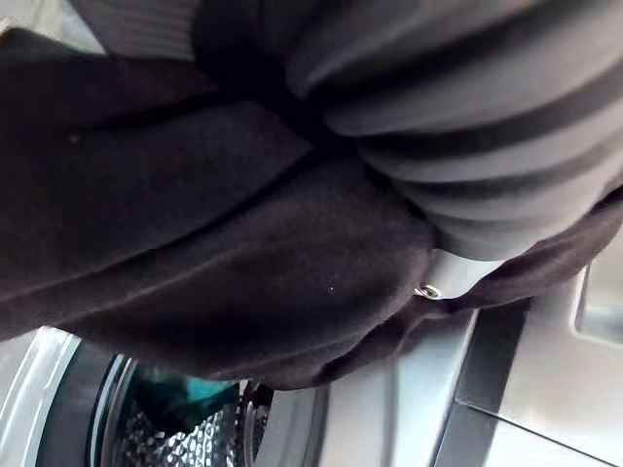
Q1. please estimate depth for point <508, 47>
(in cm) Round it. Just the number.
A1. 4

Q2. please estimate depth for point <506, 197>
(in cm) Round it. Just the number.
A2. 6

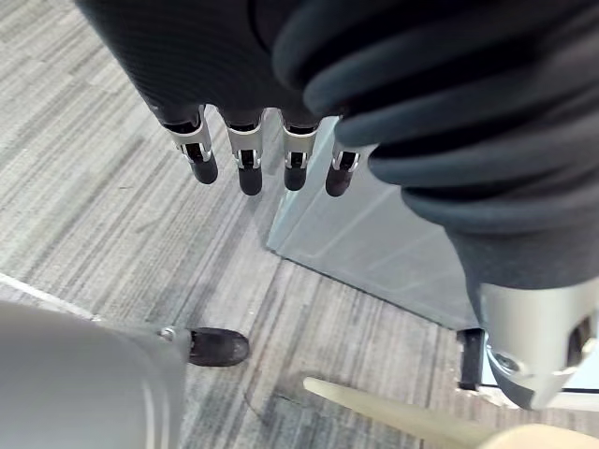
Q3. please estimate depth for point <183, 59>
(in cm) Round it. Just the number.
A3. 6

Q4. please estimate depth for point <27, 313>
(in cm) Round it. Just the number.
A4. 17

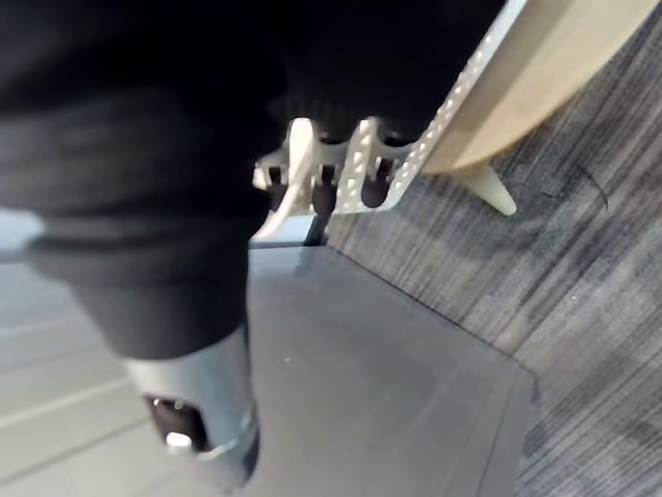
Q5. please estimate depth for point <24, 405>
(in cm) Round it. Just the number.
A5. 26

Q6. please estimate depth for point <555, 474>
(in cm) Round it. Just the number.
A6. 56

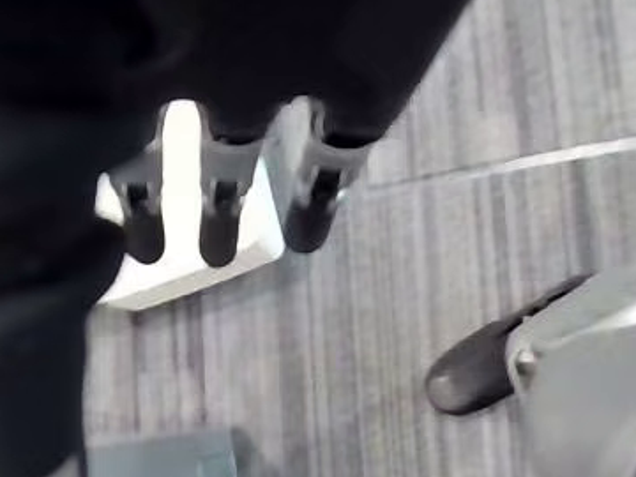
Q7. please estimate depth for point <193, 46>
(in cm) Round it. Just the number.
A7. 7

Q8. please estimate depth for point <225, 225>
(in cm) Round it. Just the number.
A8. 18

